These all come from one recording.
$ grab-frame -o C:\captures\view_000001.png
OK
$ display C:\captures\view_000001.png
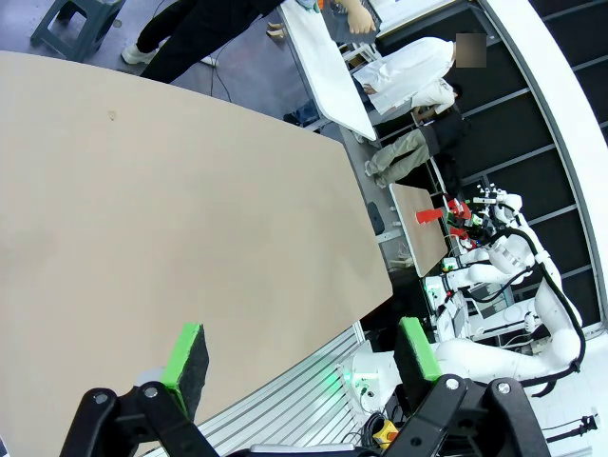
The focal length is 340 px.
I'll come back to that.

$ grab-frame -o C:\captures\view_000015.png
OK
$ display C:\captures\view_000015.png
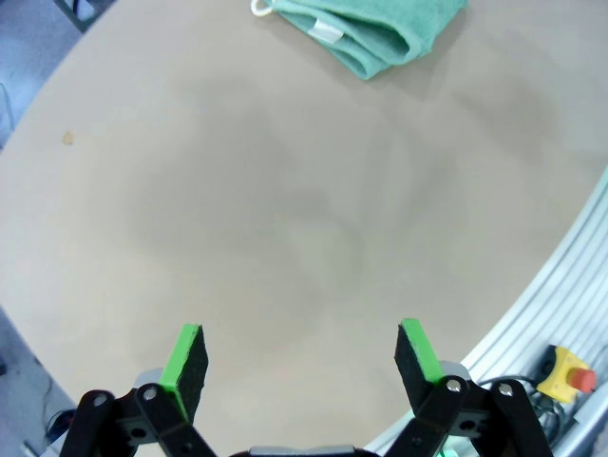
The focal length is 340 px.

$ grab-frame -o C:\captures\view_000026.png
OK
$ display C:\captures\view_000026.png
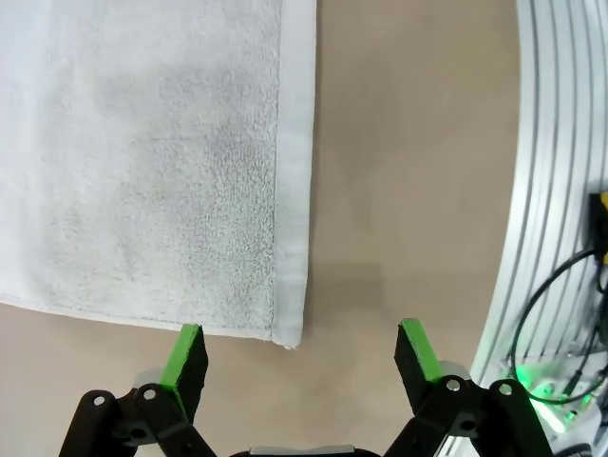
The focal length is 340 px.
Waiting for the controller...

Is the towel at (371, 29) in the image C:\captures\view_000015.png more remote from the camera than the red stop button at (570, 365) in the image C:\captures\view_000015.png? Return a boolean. false
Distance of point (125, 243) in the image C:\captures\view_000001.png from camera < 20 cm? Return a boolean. false
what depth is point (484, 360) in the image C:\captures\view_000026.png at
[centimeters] It's about 35.3 cm away.
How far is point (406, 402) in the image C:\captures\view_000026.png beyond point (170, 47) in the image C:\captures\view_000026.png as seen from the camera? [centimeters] About 5.0 cm.
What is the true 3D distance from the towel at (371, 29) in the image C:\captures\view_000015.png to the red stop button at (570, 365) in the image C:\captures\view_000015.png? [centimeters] They're about 55.6 cm apart.
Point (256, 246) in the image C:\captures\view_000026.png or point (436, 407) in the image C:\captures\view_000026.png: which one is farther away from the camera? The farther one is point (256, 246) in the image C:\captures\view_000026.png.
